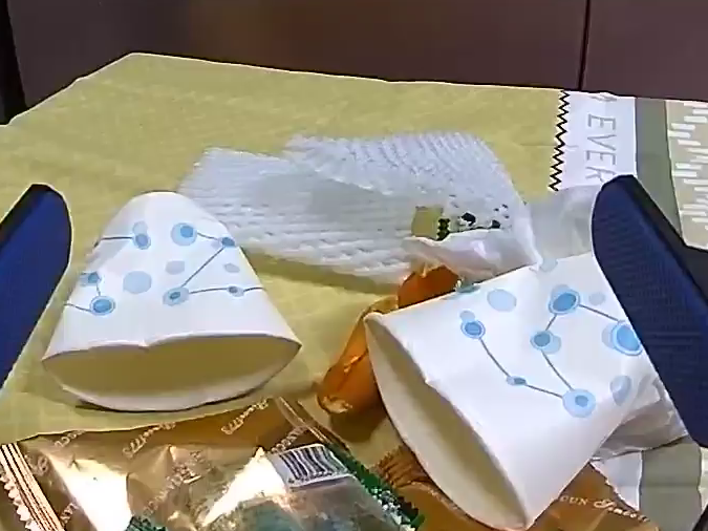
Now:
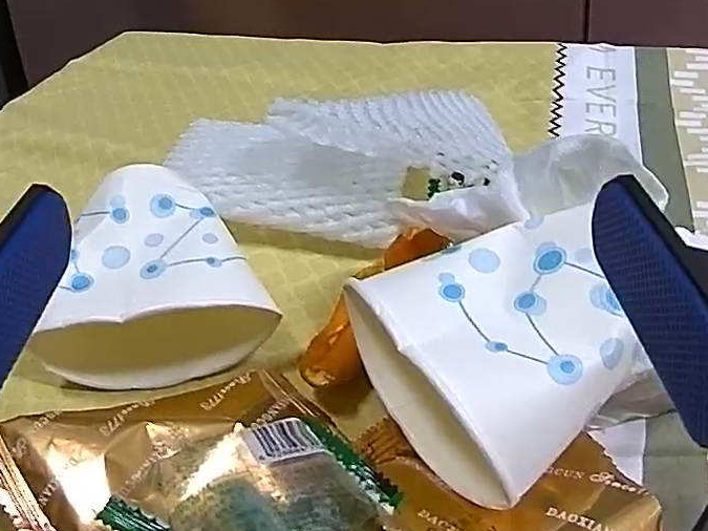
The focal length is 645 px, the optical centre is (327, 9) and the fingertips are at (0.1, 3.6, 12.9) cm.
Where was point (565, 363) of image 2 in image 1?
[580, 397]
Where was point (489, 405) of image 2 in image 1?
[509, 436]
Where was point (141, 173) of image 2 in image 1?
[162, 201]
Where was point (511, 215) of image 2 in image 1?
[526, 258]
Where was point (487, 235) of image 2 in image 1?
[503, 276]
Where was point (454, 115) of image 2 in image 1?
[464, 158]
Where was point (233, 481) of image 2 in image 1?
[261, 504]
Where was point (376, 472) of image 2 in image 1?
[397, 496]
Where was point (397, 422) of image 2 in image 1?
[411, 450]
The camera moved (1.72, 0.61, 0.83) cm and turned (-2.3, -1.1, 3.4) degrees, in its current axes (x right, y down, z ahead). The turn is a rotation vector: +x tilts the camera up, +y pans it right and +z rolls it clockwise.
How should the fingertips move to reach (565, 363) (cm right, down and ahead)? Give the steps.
Same point in image 1: (580, 397)
Lens distortion: too large to triangulate
Depth by eye ≈ 13.7 cm
Right of the camera ≈ 6.0 cm
Down from the camera ≈ 8.9 cm
Offset = (right, down, depth) - fingertips = (6.0, 8.9, 13.7) - (0.1, 3.6, 12.9) = (5.9, 5.3, 0.8) cm
Would the fingertips close on that exact spot? no
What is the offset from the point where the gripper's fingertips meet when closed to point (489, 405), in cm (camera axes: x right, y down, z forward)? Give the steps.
Same point in image 1: (509, 436)
Lens distortion: too large to triangulate
Depth by eye ≈ 12.7 cm
Right of the camera ≈ 3.8 cm
Down from the camera ≈ 9.3 cm
Offset = (right, down, depth) - fingertips = (3.8, 9.3, 12.7) - (0.1, 3.6, 12.9) = (3.7, 5.7, -0.2) cm
Would the fingertips close on that exact spot? no
